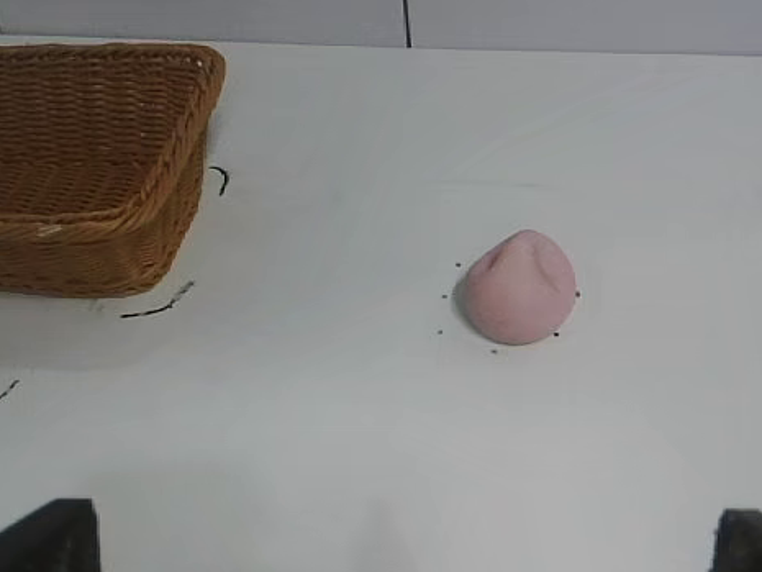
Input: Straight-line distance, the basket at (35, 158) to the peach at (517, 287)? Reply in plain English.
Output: 38.0 cm
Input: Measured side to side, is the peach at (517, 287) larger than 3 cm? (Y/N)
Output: Y.
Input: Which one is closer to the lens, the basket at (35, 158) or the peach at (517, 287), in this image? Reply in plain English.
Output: It looks like the peach is nearer.
